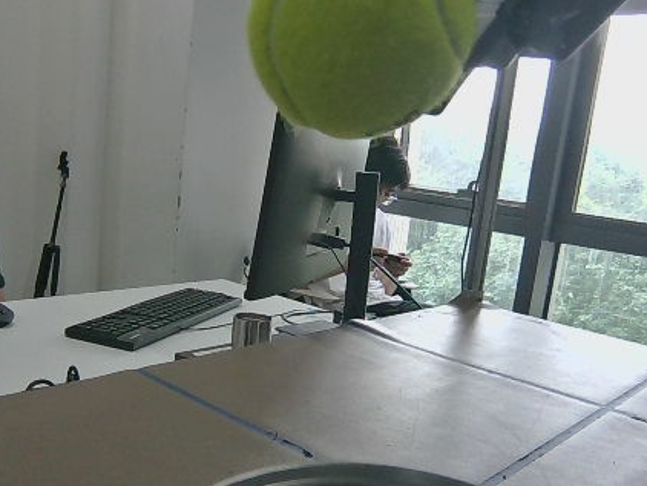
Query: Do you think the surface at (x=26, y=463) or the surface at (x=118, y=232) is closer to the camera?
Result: surface at (x=26, y=463)
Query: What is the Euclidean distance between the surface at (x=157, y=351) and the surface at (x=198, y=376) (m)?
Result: 0.43
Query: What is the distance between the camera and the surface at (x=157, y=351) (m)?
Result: 1.21
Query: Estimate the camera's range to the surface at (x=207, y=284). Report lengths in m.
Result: 1.80
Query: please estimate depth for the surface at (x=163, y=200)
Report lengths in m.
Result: 2.53
